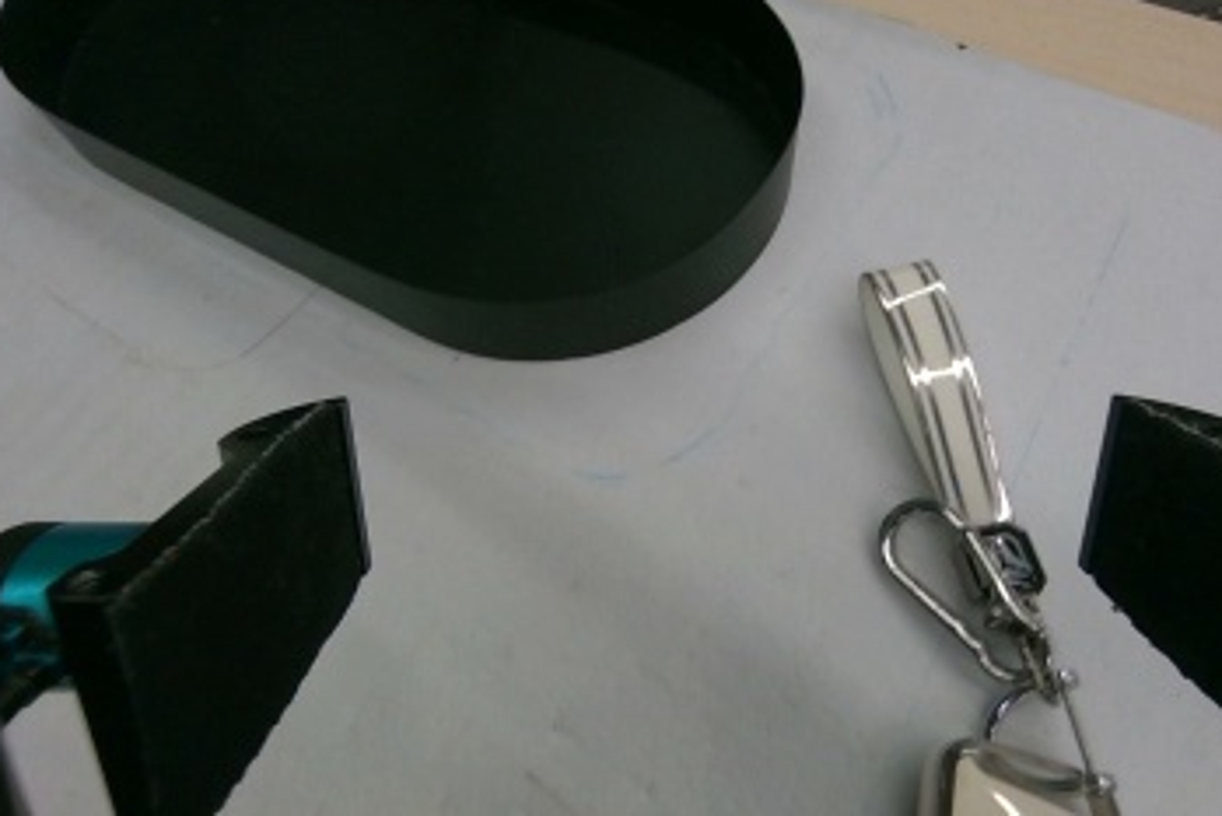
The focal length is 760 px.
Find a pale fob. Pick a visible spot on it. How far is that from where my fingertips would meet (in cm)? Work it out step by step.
Where the fingertips would meet: pixel (700, 439), depth ≈ 11.2 cm
Pale fob: pixel (989, 779), depth ≈ 14.9 cm
Ahead = object depth - fingertip depth = 14.9 - 11.2 = 3.7 cm
Right of the fingertips ≈ 6.0 cm
Down from the fingertips ≈ 7.0 cm
Total distance = sqrt(ahead^2 + right^2 + down^2) = sqrt(3.7^2 + 6.0^2 + 7.0^2) = 9.9 cm
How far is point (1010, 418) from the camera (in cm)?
19.8
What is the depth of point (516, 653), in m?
0.18
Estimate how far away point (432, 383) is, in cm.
21.7
